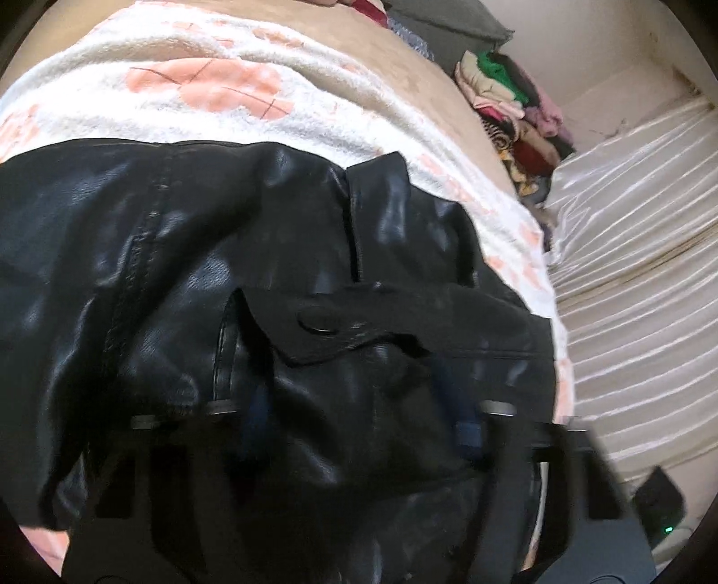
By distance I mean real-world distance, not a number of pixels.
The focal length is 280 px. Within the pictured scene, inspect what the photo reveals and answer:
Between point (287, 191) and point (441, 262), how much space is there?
152 mm

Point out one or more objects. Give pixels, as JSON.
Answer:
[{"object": "fluffy white blanket", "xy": [179, 54]}]

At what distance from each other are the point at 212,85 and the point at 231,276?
6.44 inches

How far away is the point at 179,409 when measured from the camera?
0.080 m

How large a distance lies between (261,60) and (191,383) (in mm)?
269

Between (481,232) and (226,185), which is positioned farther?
(481,232)

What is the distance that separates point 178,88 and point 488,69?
67.41 inches

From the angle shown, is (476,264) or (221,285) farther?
(476,264)

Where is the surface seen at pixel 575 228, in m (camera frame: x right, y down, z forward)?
(1.454, -0.388, 1.403)

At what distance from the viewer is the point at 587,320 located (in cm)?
123.9

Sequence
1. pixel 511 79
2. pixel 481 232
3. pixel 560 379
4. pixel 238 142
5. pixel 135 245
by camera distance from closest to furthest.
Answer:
pixel 135 245 → pixel 238 142 → pixel 481 232 → pixel 560 379 → pixel 511 79

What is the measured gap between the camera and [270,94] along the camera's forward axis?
181mm

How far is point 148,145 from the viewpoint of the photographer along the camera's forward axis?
0.307 feet

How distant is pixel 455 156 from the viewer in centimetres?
42.7

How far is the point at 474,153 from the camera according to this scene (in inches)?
24.38

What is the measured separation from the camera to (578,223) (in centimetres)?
138.6

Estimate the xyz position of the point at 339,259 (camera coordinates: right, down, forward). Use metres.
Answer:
(-0.011, -0.016, 0.163)

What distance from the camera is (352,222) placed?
17.4cm
